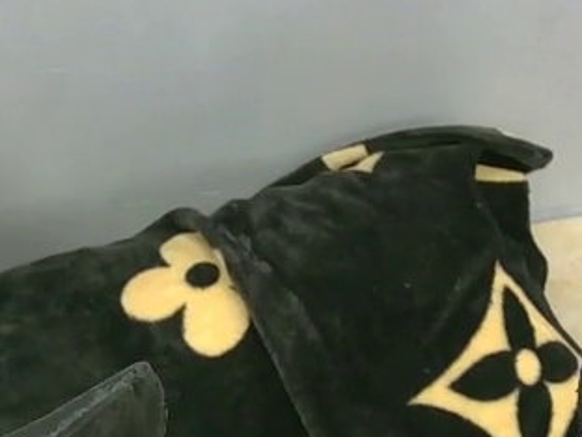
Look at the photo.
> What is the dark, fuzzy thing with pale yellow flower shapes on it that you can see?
It looks like a plush blanket.
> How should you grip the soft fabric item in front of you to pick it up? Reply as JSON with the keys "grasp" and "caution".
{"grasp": "pinch a raised fold or loose edge of the fabric", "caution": "lift slowly, since the cloth is floppy and may drag or unfold"}
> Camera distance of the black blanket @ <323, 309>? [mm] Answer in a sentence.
I'd estimate 448 mm.
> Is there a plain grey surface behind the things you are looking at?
Yes, there is.
